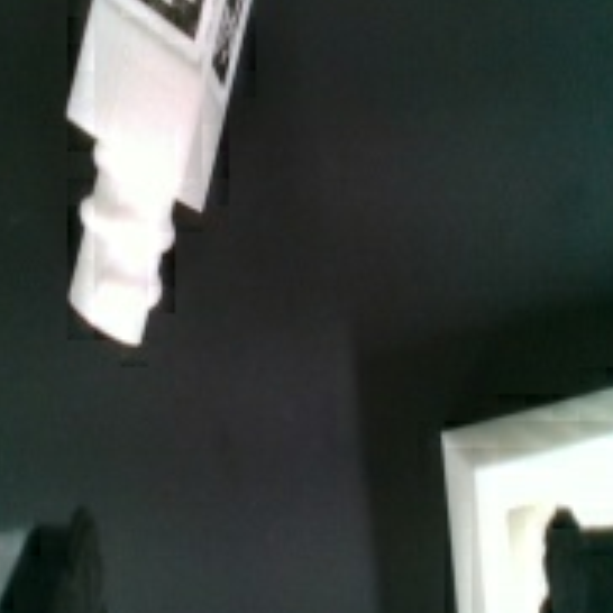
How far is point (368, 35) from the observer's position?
158mm

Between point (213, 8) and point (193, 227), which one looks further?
point (193, 227)

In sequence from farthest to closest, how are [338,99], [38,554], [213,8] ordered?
[338,99]
[213,8]
[38,554]

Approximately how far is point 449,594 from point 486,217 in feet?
0.208

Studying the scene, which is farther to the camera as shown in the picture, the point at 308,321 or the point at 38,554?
the point at 308,321

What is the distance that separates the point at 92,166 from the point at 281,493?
79 millimetres

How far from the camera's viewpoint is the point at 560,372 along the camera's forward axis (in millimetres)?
159

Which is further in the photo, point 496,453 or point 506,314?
point 506,314

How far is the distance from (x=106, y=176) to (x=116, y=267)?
14mm

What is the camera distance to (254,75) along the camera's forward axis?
0.158 m

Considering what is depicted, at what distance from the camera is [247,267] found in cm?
15.9

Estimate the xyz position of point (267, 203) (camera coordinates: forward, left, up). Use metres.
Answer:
(0.158, 0.012, 0.017)

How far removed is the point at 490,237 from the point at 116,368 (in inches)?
4.47

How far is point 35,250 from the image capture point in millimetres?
158

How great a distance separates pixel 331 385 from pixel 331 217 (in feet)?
0.093

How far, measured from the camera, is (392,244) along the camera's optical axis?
15.9cm

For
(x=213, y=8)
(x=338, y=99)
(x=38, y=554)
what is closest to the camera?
(x=38, y=554)

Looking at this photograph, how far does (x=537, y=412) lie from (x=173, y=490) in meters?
0.107

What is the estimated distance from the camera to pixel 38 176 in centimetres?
15.8

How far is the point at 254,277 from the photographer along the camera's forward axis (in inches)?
6.25

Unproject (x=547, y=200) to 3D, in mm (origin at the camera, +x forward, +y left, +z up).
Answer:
(158, -70, 18)

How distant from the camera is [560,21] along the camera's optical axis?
15.8cm

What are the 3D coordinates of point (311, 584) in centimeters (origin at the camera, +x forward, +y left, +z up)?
(16.0, -0.1, -4.6)
